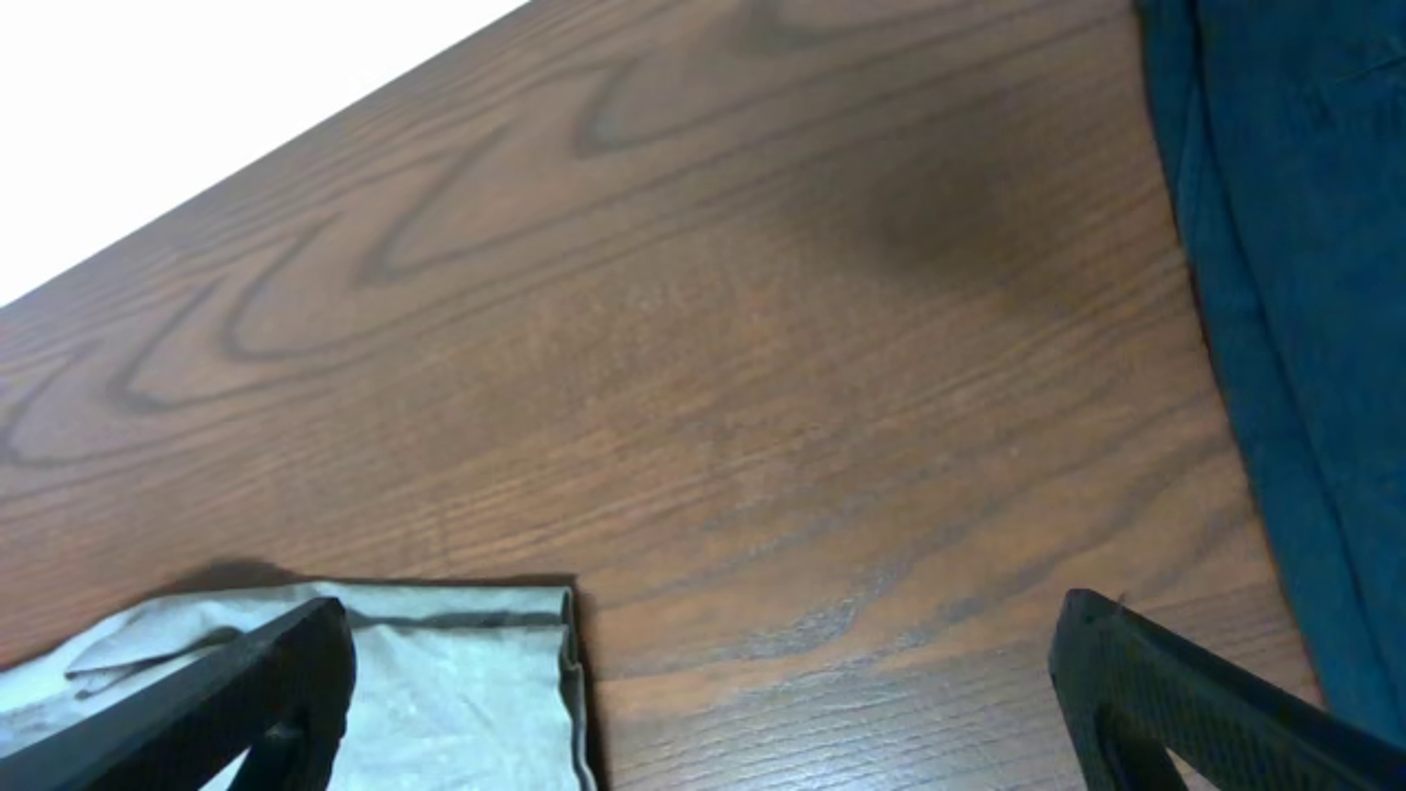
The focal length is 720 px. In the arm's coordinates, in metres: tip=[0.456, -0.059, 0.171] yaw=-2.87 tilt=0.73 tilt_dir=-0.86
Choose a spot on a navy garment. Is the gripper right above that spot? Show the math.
Navy garment: pixel (1277, 73)
Spot straight below the gripper: (871, 590)
Gap right in the image: about 0.141 m
Gap up in the image: about 0.168 m
Image right, in the arm's axes = (cos(yaw), sin(yaw)) = (cos(-2.87), sin(-2.87)) = (-0.963, -0.268)
Image up, in the arm's axes = (-sin(yaw), cos(yaw)) = (0.268, -0.963)
Move = gap right * image right + gap up * image up = 0.141 * (-0.963, -0.268) + 0.168 * (0.268, -0.963) = (-0.091, -0.200) m
Goal = tip + move = (0.456, -0.059) + (-0.091, -0.200) = (0.365, -0.259) m
Distance to move = sqrt((-0.091)^2 + (-0.200)^2) = 0.220 m
Lined up (within 0.02 m)? 0.220 >= 0.02, so no
